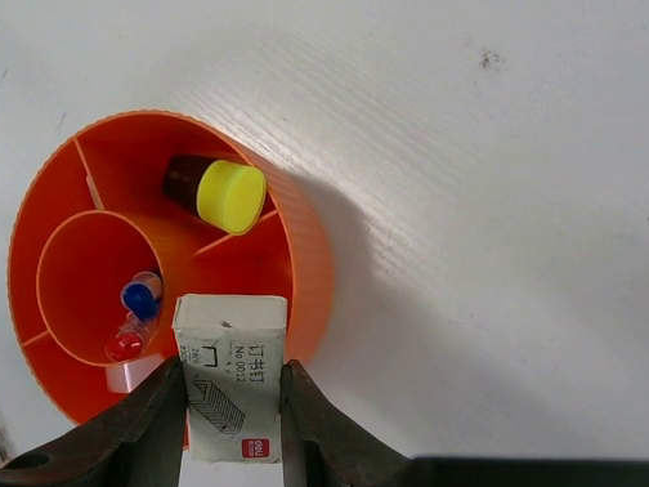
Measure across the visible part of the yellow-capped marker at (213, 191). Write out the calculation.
Physical span ≈ 2.5 cm
Endpoints: (206, 221), (221, 160)
Span in pixels = sqrt((221 - 206)^2 + (221 - 160)^2) = 63 px
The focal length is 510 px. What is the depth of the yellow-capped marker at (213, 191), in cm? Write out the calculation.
Distance = focal length * physical span / span in pixels = 510 * 2.5 / 63 = 20.2 cm
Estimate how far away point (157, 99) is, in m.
0.313
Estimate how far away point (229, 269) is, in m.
0.230
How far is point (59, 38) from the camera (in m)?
0.337
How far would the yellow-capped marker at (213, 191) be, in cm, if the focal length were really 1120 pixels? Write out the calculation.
Distance = focal length * physical span / span in pixels = 1120 * 2.5 / 63 = 44.4 cm
